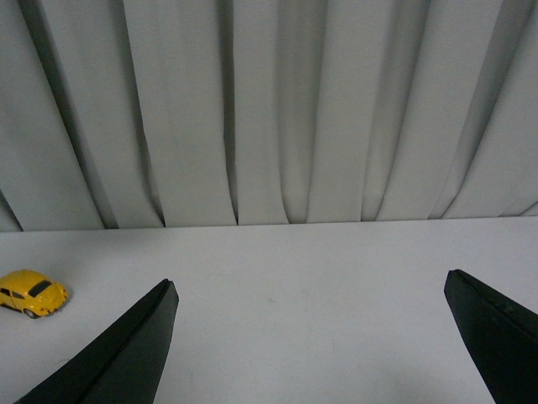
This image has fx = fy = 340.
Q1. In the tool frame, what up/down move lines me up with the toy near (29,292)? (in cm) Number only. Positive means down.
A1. 23.1

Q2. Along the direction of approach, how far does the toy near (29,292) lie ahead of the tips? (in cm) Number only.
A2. 22.7

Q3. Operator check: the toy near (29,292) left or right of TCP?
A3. left

